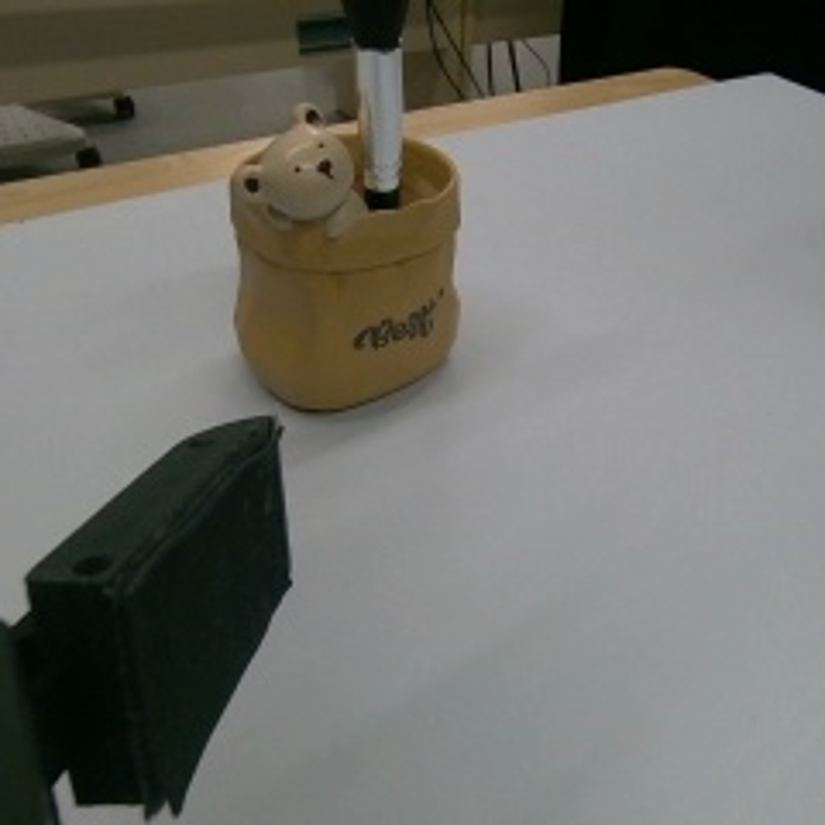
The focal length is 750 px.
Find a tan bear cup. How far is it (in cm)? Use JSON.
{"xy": [345, 317], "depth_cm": 25.2}
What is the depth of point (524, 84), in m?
1.957
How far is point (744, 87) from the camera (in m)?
0.628
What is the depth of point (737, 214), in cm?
43.9
